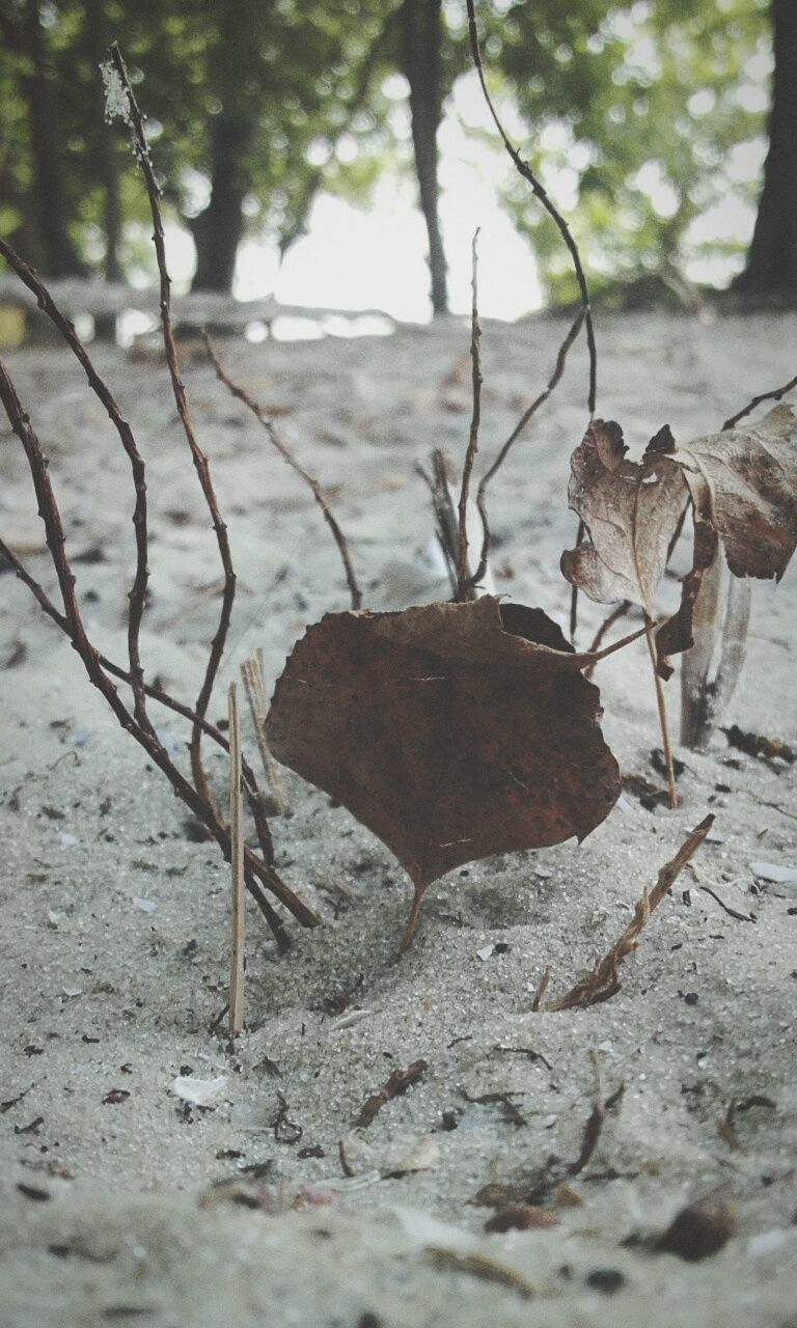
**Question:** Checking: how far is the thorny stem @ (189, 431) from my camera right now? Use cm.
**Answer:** 21.8 centimetres

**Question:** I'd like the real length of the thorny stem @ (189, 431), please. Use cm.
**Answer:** 14.3 centimetres

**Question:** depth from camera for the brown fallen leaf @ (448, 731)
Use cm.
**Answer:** 23.6 centimetres

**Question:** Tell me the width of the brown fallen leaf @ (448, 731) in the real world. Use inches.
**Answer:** 2.8 inches

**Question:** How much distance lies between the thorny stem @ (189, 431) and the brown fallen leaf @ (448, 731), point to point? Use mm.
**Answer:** 75 millimetres

